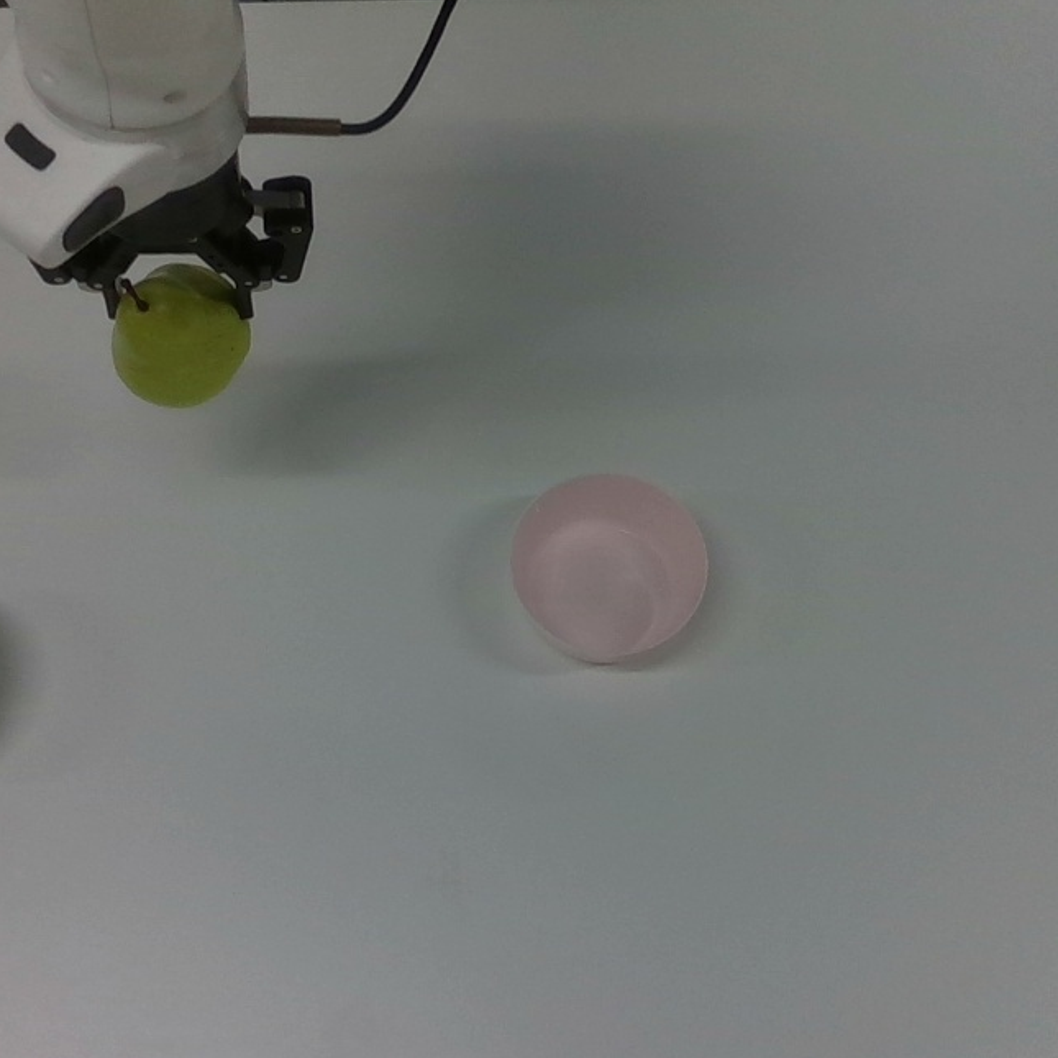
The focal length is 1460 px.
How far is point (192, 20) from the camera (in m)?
0.522
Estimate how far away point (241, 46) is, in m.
0.584
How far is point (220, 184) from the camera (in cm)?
64.5
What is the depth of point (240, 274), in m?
0.745
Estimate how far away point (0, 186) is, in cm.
57.3
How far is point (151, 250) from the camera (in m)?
0.717
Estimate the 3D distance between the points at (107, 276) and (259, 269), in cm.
7.6
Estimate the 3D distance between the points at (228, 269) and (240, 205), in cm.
4.8
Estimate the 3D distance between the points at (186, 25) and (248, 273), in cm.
22.8
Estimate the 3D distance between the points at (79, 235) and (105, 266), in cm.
13.0
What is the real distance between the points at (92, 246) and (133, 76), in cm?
21.3
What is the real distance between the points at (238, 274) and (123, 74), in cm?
21.0
